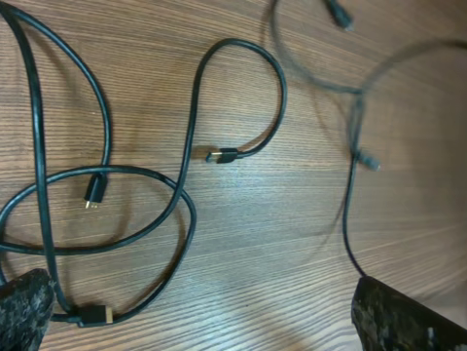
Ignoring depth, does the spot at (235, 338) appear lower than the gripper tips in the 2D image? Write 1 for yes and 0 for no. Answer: 1.
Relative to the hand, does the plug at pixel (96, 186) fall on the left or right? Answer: Left.
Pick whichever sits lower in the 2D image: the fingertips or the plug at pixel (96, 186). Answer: The fingertips.
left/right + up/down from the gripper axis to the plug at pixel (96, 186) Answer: Left: 8.4 centimetres, down: 4.2 centimetres.
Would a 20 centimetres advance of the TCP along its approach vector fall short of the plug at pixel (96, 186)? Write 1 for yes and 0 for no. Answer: 0
